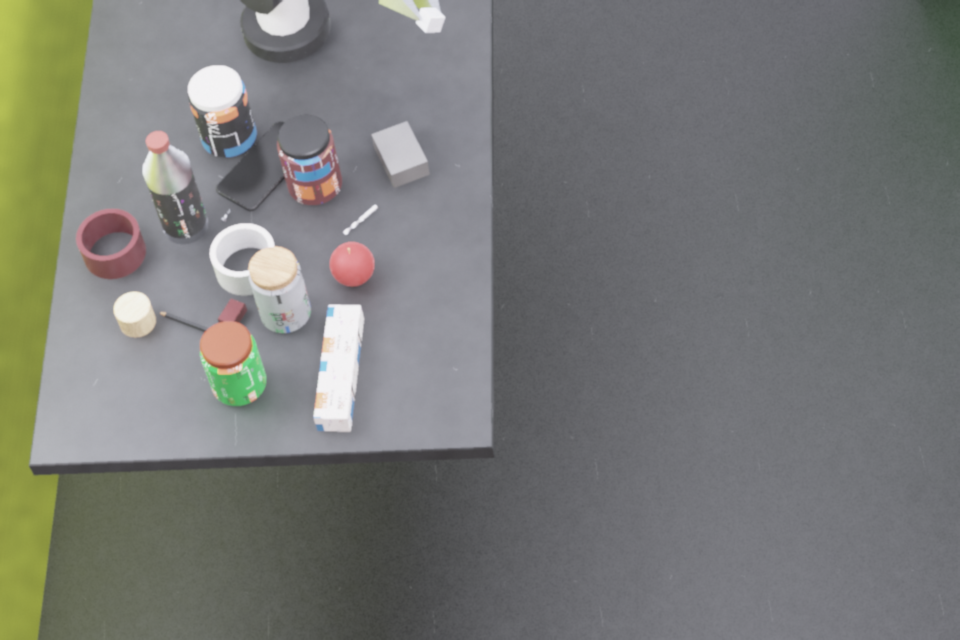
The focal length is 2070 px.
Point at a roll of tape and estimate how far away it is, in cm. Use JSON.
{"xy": [232, 244], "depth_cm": 298.1}
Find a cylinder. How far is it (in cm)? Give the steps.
Location: (134, 314)
Edge pixels: (126, 294), (143, 335)
Size in pixels = √((143 - 126)² + (335 - 294)²) = 44 px
True size ≈ 6.2 cm
Distance = focal length · true size / size in pixels = 2070 · 6.2 / 44 = 291.7 cm
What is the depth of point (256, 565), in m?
3.54
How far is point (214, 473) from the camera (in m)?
3.64
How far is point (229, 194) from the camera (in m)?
3.04
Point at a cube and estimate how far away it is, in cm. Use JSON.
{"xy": [431, 20], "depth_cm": 289.2}
